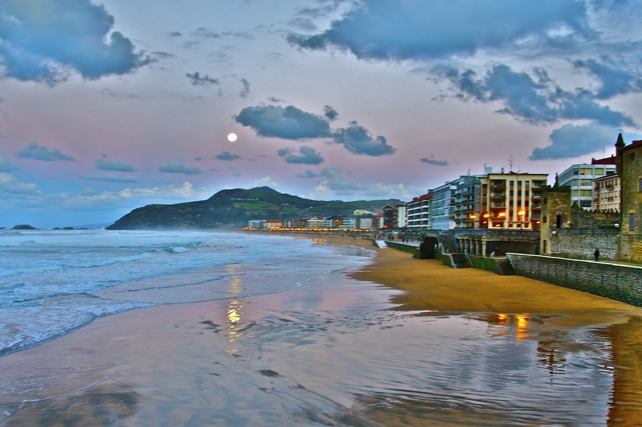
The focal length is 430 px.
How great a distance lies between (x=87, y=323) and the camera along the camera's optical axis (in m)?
16.1

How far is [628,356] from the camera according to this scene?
11.0 meters

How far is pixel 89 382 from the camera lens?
32.5ft

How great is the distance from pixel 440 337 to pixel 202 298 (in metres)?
12.7

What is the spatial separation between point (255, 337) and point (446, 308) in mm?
9308

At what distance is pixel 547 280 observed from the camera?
85.9ft

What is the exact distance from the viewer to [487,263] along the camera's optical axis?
34692mm

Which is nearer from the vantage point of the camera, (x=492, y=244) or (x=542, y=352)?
(x=542, y=352)

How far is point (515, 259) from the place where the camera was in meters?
31.3

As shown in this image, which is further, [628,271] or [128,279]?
[128,279]

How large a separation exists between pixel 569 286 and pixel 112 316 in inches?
919

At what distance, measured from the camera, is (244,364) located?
1088 cm

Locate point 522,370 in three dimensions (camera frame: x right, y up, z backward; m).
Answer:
(4.89, -3.84, -9.92)

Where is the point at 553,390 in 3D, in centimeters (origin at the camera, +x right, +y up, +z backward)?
(495, -377, -862)

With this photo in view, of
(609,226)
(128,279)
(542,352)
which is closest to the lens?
(542,352)

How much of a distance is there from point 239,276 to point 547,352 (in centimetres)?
2334

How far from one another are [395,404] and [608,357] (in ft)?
22.9

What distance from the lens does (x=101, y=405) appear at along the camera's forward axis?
27.9 ft

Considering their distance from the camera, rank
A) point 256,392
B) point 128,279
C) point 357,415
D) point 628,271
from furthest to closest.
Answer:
point 128,279 > point 628,271 > point 256,392 > point 357,415

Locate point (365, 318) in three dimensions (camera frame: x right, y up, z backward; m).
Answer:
(1.78, -4.17, -16.55)

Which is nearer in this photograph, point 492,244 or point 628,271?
point 628,271

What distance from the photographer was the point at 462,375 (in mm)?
9639

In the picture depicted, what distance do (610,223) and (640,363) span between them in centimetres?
3760
